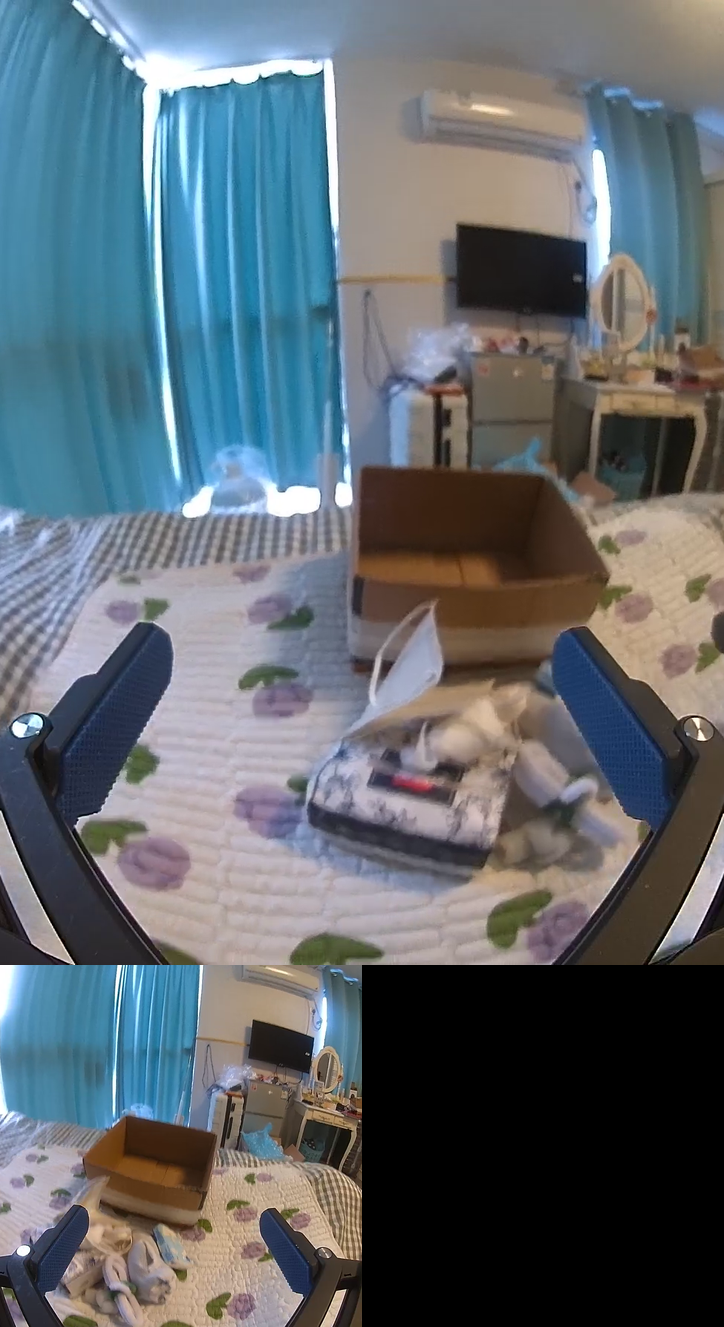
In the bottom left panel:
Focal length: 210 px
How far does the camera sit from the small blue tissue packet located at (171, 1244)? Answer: Around 28.1 cm.
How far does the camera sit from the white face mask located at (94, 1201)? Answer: Around 28.9 cm.
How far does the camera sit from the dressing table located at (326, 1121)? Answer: Around 162.7 cm.
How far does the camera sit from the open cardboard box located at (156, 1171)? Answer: Around 48.1 cm.
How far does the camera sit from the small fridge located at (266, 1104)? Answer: Around 174.9 cm.
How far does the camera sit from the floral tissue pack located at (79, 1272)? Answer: Around 20.2 cm.
